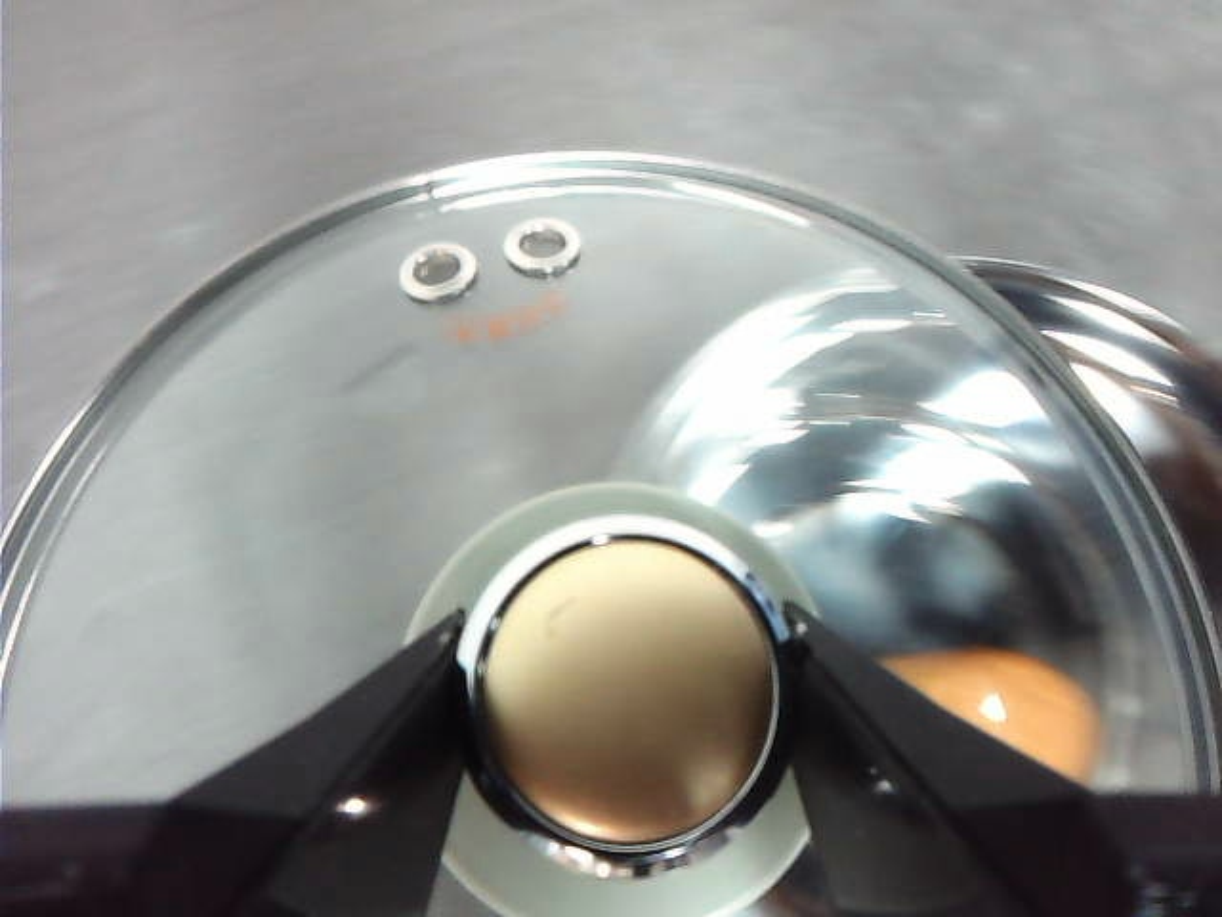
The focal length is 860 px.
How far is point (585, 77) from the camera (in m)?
0.467
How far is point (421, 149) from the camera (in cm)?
44.3
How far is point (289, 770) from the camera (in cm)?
8.4
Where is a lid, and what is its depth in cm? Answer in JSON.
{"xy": [392, 409], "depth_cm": 38.1}
